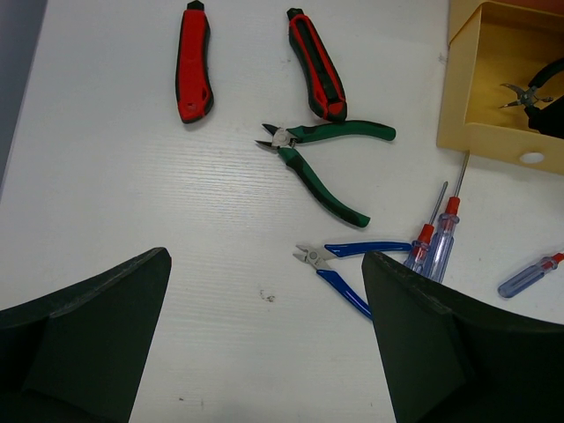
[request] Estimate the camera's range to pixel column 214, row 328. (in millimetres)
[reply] 343
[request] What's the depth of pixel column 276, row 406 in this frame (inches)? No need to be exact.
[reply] 13
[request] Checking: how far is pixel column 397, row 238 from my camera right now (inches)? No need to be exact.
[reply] 15
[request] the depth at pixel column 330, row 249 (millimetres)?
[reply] 361
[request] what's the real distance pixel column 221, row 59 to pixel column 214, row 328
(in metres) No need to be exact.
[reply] 0.30
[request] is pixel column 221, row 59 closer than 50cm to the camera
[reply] Yes
